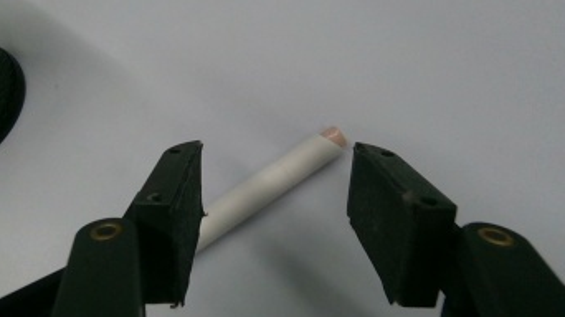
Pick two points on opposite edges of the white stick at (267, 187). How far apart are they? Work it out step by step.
Actual size ≈ 1.3 cm
Opposite edges: (256, 172), (275, 199)
Size in the image = sqrt((275 - 256)^2 + (199 - 172)^2) = 33 px
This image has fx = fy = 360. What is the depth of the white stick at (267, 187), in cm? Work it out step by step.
Distance from the camera = focal length * actual size / size in the image = 360 * 1.3 / 33 = 14.2 cm
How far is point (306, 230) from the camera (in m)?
0.144
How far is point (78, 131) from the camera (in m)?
0.173
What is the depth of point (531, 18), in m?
0.175
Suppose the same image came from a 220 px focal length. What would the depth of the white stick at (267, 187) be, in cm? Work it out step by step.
Distance from the camera = focal length * actual size / size in the image = 220 * 1.3 / 33 = 8.7 cm
